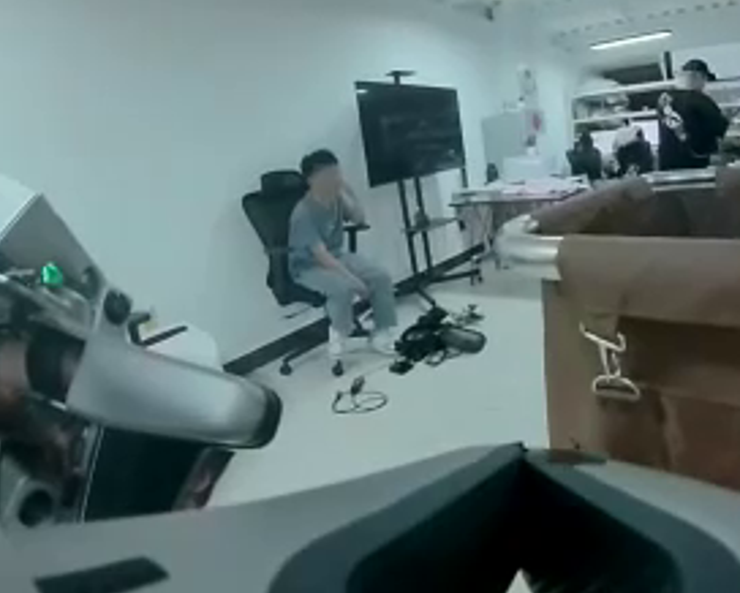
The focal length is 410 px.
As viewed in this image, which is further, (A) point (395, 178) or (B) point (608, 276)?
(A) point (395, 178)

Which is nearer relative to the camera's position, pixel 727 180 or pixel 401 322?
pixel 727 180

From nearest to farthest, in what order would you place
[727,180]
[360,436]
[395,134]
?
1. [727,180]
2. [360,436]
3. [395,134]

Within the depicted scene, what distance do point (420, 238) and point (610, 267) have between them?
3.681 metres

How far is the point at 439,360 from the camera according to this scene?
8.610 feet

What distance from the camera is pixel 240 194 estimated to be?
2900mm

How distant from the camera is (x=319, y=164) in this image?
265.0cm

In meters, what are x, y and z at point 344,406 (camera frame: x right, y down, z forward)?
(-0.159, 0.621, 2.406)

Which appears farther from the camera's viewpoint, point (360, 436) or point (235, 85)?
point (235, 85)

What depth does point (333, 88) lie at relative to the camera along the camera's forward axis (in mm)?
3156

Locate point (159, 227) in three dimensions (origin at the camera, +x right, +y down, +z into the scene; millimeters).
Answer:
(-1351, -399, 2641)

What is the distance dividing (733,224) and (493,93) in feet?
14.566

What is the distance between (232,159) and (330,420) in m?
1.822

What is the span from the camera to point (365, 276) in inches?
112.65

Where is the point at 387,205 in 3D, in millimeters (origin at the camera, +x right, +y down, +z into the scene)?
(134, -793, 3593)

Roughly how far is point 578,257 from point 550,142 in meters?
4.836

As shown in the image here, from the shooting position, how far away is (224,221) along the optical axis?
286.5 cm

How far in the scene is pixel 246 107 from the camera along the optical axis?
9.286 ft

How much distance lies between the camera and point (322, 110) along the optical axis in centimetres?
314.1

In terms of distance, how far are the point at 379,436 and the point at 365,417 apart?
7.95 inches

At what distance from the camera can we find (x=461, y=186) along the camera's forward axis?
13.039ft

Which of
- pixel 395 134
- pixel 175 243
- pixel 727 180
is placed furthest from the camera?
pixel 395 134

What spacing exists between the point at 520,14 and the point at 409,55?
6.243ft
